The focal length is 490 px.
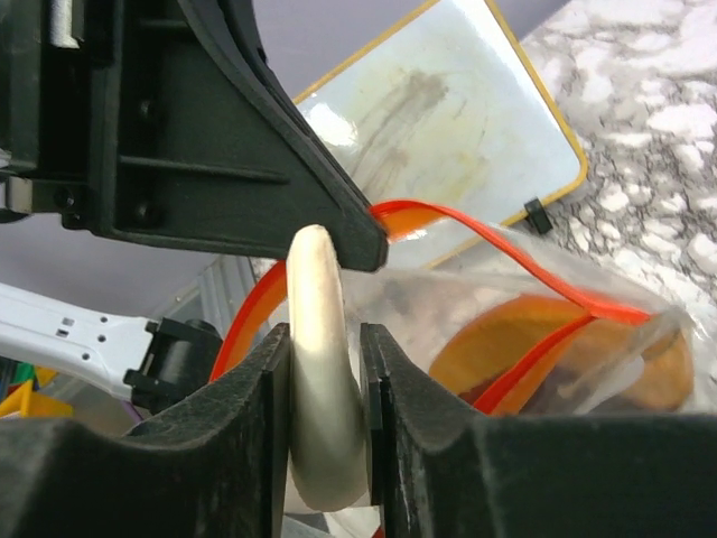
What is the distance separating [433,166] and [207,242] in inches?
13.37

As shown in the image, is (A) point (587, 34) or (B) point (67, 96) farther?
(A) point (587, 34)

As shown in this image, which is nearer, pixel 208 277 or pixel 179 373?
pixel 179 373

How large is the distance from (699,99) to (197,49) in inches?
18.37

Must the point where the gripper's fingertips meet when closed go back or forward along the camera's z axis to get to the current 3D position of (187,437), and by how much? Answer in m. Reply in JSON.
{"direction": "back", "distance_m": 0.084}

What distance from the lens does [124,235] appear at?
0.140 metres

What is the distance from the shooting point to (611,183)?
1.426 ft

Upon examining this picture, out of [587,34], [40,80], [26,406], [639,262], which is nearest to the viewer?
[40,80]

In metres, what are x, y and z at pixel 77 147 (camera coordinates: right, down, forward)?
(-0.081, -0.035, 0.138)

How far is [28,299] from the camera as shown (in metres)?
0.391

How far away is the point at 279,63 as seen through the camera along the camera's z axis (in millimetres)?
590

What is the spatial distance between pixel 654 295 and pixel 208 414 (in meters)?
0.364

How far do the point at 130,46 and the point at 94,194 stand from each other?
43mm

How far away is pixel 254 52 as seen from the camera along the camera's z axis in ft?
0.505

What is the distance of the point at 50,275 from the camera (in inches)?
25.88

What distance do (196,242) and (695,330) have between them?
339 mm

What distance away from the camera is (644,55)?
49.6cm

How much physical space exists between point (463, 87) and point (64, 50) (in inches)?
14.41

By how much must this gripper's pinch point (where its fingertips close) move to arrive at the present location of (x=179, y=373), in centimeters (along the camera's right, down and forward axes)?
(-14.2, 6.9, 25.6)

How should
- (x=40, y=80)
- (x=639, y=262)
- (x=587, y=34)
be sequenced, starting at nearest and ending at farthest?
(x=40, y=80) < (x=639, y=262) < (x=587, y=34)

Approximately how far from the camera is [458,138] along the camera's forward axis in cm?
44.2

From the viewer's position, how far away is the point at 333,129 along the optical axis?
0.471 metres

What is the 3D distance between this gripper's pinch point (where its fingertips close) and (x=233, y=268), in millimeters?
575

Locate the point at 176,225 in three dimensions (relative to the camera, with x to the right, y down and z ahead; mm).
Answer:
(-56, -13, 149)

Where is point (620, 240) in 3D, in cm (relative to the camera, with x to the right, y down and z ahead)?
(21.5, -2.3, 40.0)

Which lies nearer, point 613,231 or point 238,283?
point 613,231

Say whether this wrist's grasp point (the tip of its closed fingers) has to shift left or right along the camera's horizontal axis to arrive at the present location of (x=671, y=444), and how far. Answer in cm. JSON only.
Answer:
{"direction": "right", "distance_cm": 3.0}
